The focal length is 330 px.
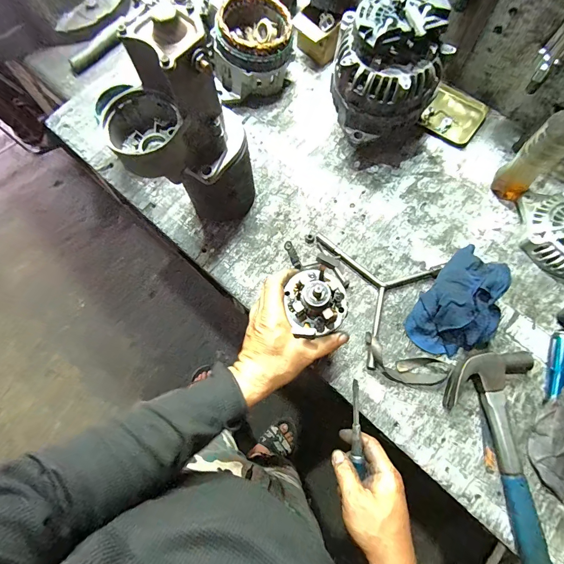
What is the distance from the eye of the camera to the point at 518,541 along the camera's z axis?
415mm

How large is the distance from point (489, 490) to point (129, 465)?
0.46 m

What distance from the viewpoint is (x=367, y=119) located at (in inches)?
20.17

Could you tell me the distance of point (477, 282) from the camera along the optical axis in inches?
18.06

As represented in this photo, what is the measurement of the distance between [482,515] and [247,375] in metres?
0.37

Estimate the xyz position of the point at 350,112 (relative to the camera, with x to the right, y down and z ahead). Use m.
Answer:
(0.106, -0.263, 0.520)

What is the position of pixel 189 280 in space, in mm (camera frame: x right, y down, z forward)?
(-404, -3, 1398)

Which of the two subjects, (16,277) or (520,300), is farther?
(16,277)

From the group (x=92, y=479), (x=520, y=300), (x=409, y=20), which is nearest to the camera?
(x=92, y=479)

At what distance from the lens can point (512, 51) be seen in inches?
21.42

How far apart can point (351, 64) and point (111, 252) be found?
134.6 cm

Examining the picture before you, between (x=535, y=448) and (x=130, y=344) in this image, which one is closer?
(x=535, y=448)

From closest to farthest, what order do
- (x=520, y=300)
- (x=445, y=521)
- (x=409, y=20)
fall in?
(x=409, y=20), (x=520, y=300), (x=445, y=521)

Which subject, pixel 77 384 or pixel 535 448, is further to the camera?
pixel 77 384

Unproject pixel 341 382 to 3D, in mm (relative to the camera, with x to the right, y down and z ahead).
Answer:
(87, 149, 480)

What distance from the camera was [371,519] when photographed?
0.35m

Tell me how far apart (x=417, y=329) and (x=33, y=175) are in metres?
1.87

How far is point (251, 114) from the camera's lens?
24.75 inches

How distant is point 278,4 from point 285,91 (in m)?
0.13

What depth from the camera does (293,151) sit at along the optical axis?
0.61 m

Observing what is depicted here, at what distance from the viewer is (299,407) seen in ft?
4.14

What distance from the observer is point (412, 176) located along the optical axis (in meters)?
0.59

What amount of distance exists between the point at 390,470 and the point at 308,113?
601 mm
